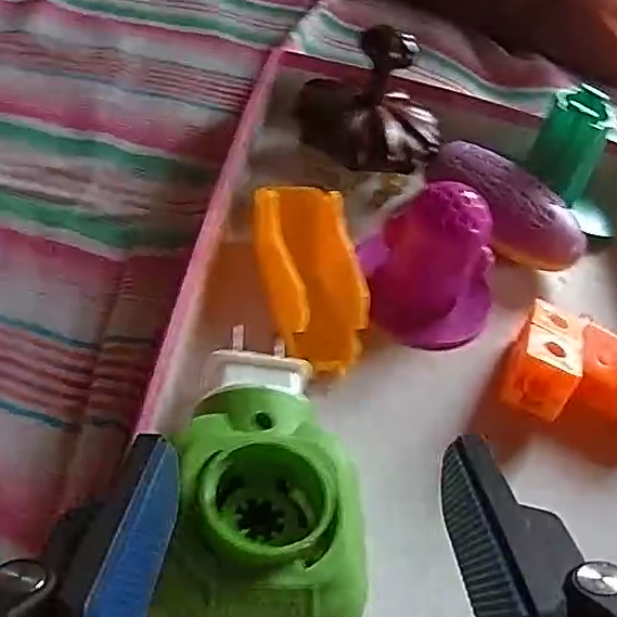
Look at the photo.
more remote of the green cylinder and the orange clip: the green cylinder
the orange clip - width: 1.3 in
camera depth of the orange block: 8.2 in
